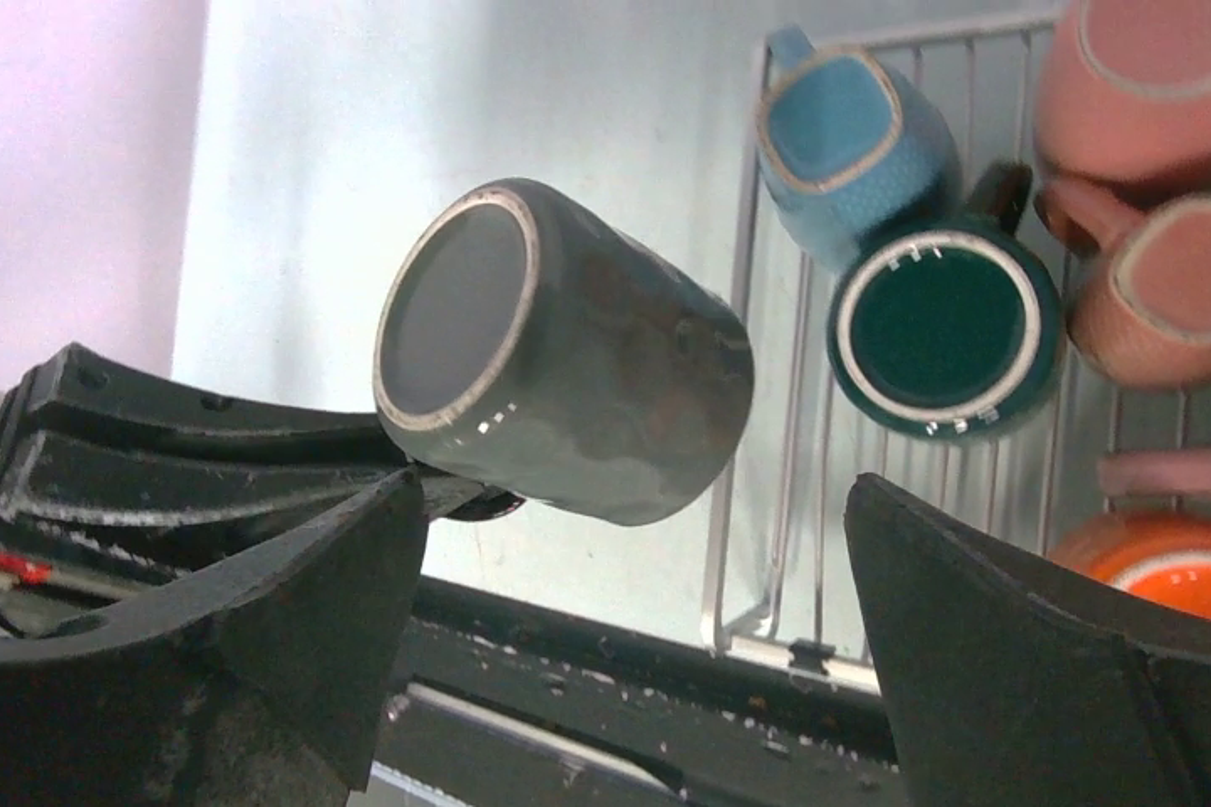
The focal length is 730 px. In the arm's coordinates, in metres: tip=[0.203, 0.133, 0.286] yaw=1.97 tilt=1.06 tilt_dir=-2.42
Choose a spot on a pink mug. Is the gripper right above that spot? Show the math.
Pink mug: pixel (1183, 301)
Where the gripper would land: (894, 472)
Error right in the picture ≈ 0.113 m
Error up in the picture ≈ 0.054 m
Picture right, in the arm's axes = (cos(yaw), sin(yaw)) = (cos(1.97), sin(1.97)) = (-0.389, 0.921)
Picture up, in the arm's axes = (-sin(yaw), cos(yaw)) = (-0.921, -0.389)
Move = error right * picture right + error up * picture up = 0.113 * (-0.389, 0.921) + 0.054 * (-0.921, -0.389) = (-0.094, 0.083) m
Target = tip + move = (0.203, 0.133) + (-0.094, 0.083) = (0.109, 0.216) m
Distance to move = sqrt((-0.094)^2 + 0.083^2) = 0.125 m
Lined up (within 0.02 m)? 0.125 >= 0.02, so no
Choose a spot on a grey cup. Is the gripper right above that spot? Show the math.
Grey cup: pixel (564, 362)
Where the gripper would land: (894, 472)
Error right in the picture ≈ -0.027 m
Error up in the picture ≈ 0.030 m
Picture right, in the arm's axes = (cos(yaw), sin(yaw)) = (cos(1.97), sin(1.97)) = (-0.389, 0.921)
Picture up, in the arm's axes = (-sin(yaw), cos(yaw)) = (-0.921, -0.389)
Move = error right * picture right + error up * picture up = -0.027 * (-0.389, 0.921) + 0.030 * (-0.921, -0.389) = (-0.017, -0.037) m
Target = tip + move = (0.203, 0.133) + (-0.017, -0.037) = (0.186, 0.096) m
Distance to move = sqrt((-0.017)^2 + (-0.037)^2) = 0.041 m
Lined up (within 0.02 m)? 0.041 >= 0.02, so no
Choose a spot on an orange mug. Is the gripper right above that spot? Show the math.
Orange mug: pixel (1188, 562)
Where the gripper would land: (894, 472)
Error right in the picture ≈ 0.111 m
Error up in the picture ≈ -0.026 m
Picture right, in the arm's axes = (cos(yaw), sin(yaw)) = (cos(1.97), sin(1.97)) = (-0.389, 0.921)
Picture up, in the arm's axes = (-sin(yaw), cos(yaw)) = (-0.921, -0.389)
Move = error right * picture right + error up * picture up = 0.111 * (-0.389, 0.921) + (-0.026) * (-0.921, -0.389) = (-0.019, 0.112) m
Target = tip + move = (0.203, 0.133) + (-0.019, 0.112) = (0.184, 0.245) m
Distance to move = sqrt((-0.019)^2 + 0.112^2) = 0.114 m
Lined up (within 0.02 m)? 0.114 >= 0.02, so no
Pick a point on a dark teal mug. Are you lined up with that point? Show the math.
Dark teal mug: pixel (946, 311)
Where the gripper would land: (894, 472)
Error right in the picture ≈ 0.044 m
Error up in the picture ≈ 0.060 m
Picture right, in the arm's axes = (cos(yaw), sin(yaw)) = (cos(1.97), sin(1.97)) = (-0.389, 0.921)
Picture up, in the arm's axes = (-sin(yaw), cos(yaw)) = (-0.921, -0.389)
Move = error right * picture right + error up * picture up = 0.044 * (-0.389, 0.921) + 0.060 * (-0.921, -0.389) = (-0.072, 0.017) m
Target = tip + move = (0.203, 0.133) + (-0.072, 0.017) = (0.131, 0.150) m
Distance to move = sqrt((-0.072)^2 + 0.017^2) = 0.074 m
Lined up (within 0.02 m)? 0.074 >= 0.02, so no
